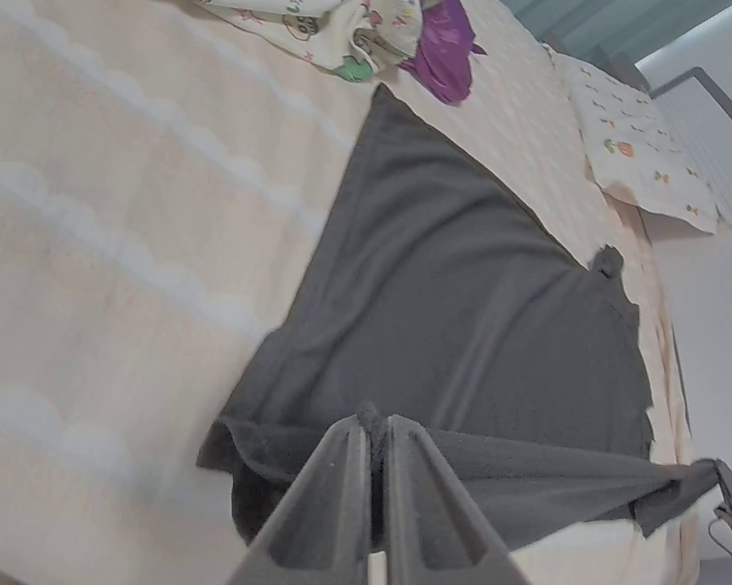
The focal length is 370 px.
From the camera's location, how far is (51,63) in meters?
0.135

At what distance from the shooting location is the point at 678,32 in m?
1.034

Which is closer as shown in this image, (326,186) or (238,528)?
(238,528)

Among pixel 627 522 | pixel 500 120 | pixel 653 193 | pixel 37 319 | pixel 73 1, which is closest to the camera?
pixel 37 319

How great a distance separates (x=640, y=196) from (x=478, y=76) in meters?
0.513

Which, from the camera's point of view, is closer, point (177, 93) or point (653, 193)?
point (177, 93)

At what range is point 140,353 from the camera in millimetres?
143

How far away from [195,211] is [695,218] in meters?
1.035

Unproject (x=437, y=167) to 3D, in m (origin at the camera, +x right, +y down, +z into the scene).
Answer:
(0.062, -0.108, 0.308)

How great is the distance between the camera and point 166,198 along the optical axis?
16.6 centimetres

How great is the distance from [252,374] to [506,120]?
49.8cm

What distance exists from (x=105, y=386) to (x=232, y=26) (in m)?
0.244

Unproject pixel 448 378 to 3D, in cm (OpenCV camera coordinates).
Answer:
(5.4, 5.7, 24.2)

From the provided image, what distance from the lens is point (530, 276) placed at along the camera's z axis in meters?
0.354

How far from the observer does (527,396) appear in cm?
29.5

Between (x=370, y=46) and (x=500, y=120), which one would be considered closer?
(x=370, y=46)

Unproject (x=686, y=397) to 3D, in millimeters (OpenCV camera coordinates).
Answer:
(673, 248, 631)

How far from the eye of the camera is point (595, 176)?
678 mm

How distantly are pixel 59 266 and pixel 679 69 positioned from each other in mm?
1793

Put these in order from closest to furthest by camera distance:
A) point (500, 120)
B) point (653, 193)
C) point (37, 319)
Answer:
point (37, 319), point (500, 120), point (653, 193)

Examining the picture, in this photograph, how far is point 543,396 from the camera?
0.311 metres

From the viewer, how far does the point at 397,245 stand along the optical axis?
0.821 ft

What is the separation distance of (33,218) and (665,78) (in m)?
1.758
